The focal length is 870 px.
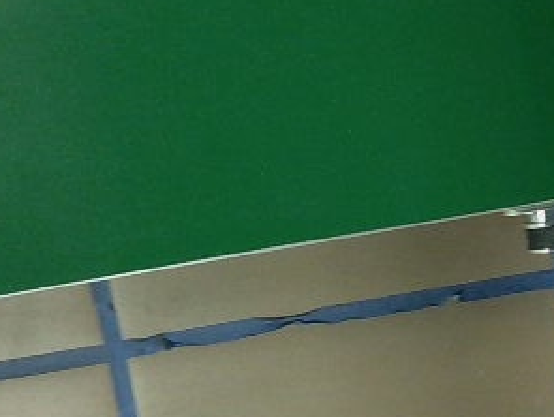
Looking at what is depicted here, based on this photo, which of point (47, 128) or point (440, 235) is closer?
point (47, 128)

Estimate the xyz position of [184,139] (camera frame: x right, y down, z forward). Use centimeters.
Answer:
(-3.9, -2.9, 37.8)

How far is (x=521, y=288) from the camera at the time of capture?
0.445 meters

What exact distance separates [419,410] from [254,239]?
0.148 metres

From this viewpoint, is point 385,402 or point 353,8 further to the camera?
point 385,402

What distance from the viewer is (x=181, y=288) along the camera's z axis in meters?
0.454

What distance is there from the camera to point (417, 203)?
37.3 centimetres

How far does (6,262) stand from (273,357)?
0.143 meters

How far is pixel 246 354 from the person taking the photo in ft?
1.497

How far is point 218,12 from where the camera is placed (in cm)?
37.3

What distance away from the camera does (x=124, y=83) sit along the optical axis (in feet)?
1.240

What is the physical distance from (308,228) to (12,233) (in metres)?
0.127

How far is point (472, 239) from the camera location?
443mm

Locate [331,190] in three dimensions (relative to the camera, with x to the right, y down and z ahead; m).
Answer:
(0.024, -0.008, 0.375)

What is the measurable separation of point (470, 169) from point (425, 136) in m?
0.024

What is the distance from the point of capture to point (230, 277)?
1.484ft

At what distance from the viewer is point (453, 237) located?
0.443m

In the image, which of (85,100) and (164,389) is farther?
(164,389)

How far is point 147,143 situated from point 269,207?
0.191ft

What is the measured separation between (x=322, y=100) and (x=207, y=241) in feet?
0.256

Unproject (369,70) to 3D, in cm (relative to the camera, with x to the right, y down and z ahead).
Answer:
(3.9, -5.9, 37.1)
